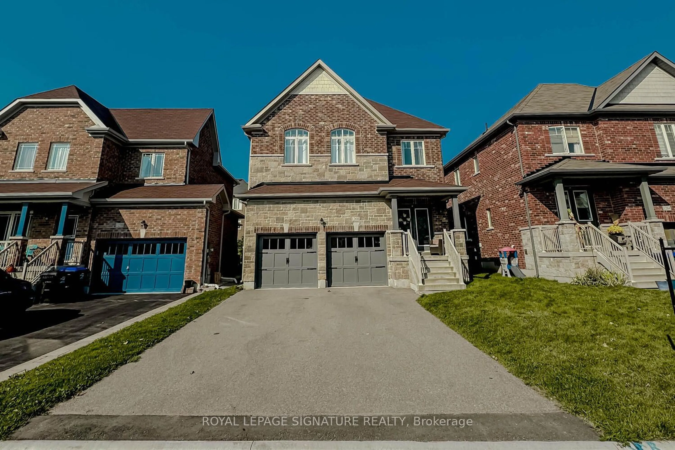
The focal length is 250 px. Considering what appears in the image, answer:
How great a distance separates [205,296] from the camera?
10484 millimetres

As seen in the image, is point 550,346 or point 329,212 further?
point 329,212

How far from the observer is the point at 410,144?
50.9 ft

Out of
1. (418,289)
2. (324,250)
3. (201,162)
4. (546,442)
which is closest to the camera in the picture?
(546,442)

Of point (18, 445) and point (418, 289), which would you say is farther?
point (418, 289)

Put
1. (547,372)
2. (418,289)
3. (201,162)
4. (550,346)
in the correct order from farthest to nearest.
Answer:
1. (201,162)
2. (418,289)
3. (550,346)
4. (547,372)

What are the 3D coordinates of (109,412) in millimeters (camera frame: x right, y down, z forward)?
(-2946, 2423, 3244)

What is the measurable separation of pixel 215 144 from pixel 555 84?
2501 centimetres

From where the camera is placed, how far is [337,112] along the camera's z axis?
15.1 metres

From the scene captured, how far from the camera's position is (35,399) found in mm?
3396

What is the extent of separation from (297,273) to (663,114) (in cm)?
2158

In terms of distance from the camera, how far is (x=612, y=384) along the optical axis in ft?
11.7

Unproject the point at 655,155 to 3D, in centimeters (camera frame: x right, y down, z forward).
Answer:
(1703, -372, 1344)

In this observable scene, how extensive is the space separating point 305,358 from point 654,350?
6.31 meters

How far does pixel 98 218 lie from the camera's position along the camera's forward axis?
40.5ft

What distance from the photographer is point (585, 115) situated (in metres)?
13.7

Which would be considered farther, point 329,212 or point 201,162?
point 201,162

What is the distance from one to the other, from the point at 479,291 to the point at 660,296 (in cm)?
480

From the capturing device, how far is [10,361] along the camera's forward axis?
15.7 ft

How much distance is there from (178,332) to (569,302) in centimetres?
1096

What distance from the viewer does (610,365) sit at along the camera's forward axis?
4043 mm

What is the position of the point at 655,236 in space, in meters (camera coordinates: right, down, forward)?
(13.79, 0.51, 10.88)

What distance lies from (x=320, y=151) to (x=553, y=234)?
479 inches
